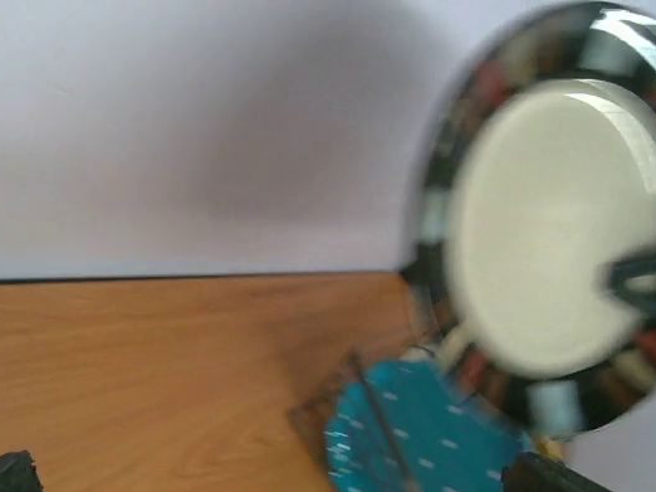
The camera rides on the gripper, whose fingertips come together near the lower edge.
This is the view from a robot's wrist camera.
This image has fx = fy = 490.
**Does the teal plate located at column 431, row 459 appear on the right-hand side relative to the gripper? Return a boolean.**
true

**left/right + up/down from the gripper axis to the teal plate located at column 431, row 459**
right: 15.3 cm, down: 25.4 cm

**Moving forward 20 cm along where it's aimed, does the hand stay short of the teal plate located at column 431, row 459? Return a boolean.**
true

